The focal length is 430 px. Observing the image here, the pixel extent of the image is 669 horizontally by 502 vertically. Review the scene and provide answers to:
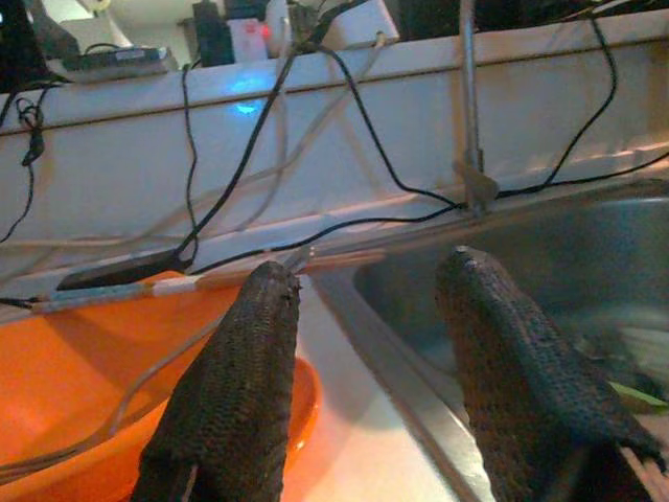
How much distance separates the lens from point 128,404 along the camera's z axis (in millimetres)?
232

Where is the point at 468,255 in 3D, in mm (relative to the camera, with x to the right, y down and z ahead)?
(28, 1, 92)

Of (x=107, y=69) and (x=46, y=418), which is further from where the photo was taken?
(x=107, y=69)

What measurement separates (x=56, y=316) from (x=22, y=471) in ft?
0.325

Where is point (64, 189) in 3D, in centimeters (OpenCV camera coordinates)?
(-30.7, -7.0, 46.9)

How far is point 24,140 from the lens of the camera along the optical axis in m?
0.448

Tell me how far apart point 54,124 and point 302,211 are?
290mm

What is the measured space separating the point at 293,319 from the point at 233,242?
18.19 inches

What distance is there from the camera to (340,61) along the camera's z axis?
47.1 centimetres

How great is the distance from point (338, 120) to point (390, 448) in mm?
419

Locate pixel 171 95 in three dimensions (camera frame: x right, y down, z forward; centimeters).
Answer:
(-18.6, -17.3, 46.7)

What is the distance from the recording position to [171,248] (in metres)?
0.508

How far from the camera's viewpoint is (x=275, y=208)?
54.7cm

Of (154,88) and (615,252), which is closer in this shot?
(154,88)

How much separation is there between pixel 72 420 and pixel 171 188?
0.317m

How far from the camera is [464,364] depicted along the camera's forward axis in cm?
8.7

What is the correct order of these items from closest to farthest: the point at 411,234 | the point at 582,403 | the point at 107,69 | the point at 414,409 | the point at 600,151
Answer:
the point at 582,403 → the point at 414,409 → the point at 107,69 → the point at 411,234 → the point at 600,151

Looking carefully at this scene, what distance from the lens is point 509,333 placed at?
0.069 m

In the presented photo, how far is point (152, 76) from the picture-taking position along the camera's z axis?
458 mm

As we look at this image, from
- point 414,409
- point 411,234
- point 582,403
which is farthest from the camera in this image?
point 411,234

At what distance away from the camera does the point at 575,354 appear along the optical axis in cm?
6.4

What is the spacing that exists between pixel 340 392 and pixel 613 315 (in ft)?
1.596

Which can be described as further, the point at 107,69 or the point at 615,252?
the point at 615,252
